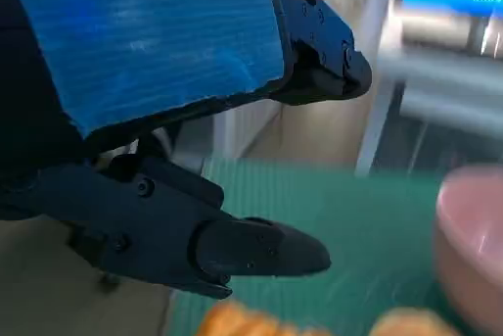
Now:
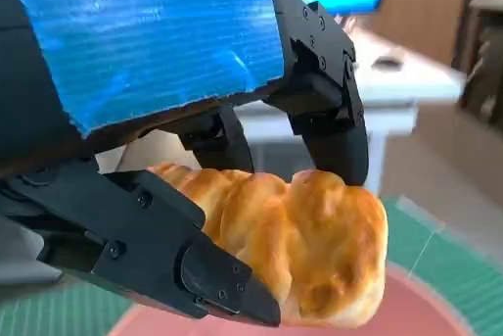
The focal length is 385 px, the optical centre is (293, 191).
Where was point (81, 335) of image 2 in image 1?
[350, 184]
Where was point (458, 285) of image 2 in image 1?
out of view
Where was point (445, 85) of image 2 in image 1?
out of view
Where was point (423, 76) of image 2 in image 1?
out of view
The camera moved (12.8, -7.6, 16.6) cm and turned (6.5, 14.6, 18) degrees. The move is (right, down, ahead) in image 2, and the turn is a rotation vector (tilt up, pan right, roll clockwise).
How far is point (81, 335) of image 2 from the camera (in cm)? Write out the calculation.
In image 1: (350, 184)
Lens distortion: small
Without the rotation = (350, 184) rotated by (-6.5, -14.6, -18) degrees = (255, 225)
Shift in x = 255 - 81 = 174 px
Pixels from centre = 255 - 293 = -38 px
Depth = (focal length * move right - pixels from centre * move ahead) / shift = (385 * 12.8 - (-38) * 16.6) / 174 = (4928 - (-630.8)) / 174 = 5558.8 / 174 = 31.9 cm
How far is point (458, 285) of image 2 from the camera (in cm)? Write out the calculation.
In image 1: out of view, so can't triangulate
Estimated depth ~ 37.8 cm
